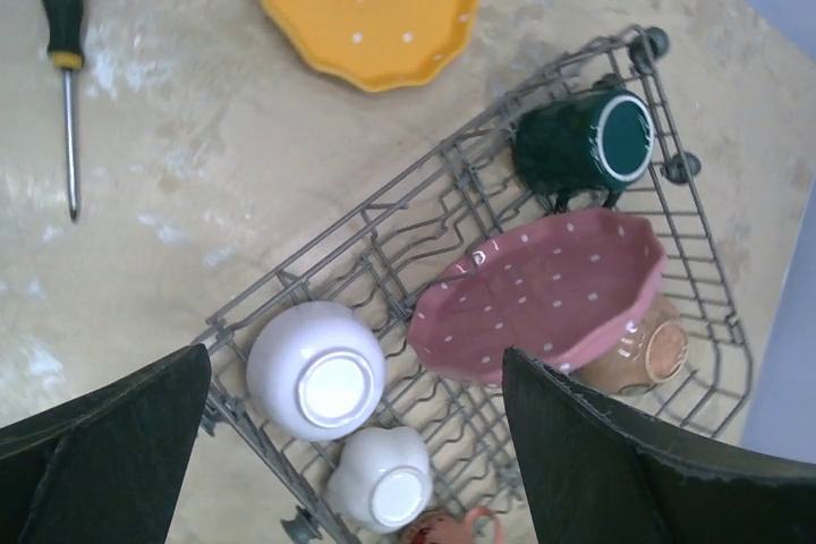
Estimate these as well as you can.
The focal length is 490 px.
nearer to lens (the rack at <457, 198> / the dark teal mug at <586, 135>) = dark teal mug
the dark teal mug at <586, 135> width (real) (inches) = 3
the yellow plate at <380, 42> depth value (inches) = 16
